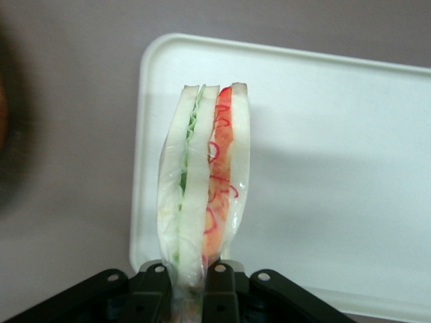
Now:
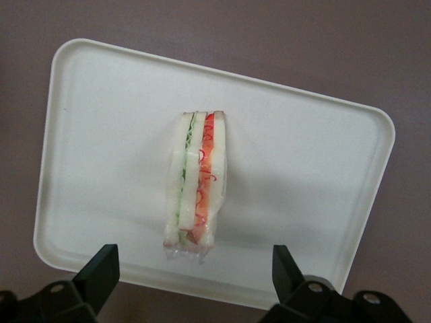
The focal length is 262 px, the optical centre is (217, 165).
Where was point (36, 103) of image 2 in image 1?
[125, 110]
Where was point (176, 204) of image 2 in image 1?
moved
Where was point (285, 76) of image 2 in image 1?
[409, 55]
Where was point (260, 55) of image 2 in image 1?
[379, 33]
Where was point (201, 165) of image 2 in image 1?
moved
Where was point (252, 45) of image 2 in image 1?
[368, 22]
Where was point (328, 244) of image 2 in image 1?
out of view
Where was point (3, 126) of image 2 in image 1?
[92, 138]
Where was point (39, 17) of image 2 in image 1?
[125, 15]
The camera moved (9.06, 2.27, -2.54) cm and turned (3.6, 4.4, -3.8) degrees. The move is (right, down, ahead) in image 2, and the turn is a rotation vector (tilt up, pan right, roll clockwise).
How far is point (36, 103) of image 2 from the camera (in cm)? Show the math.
In image 1: (125, 110)
Lens distortion: small
Corrected for the turn = (125, 110) rotated by (-3.6, -4.4, 3.8) degrees = (106, 119)
Parallax in x = 106 - 36 = 70 px
Pixels from centre = 106 - 217 = -111 px
Depth = (focal length · move right - pixels from centre · move ahead) / parallax = (262 · 9.06 - (-111) · (-2.54)) / 70 = (2373.72 - 281.94) / 70 = 2091.78 / 70 = 29.9 cm
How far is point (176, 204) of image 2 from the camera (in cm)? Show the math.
In image 1: it moved, so can't triangulate
Depth ≈ 22.0 cm
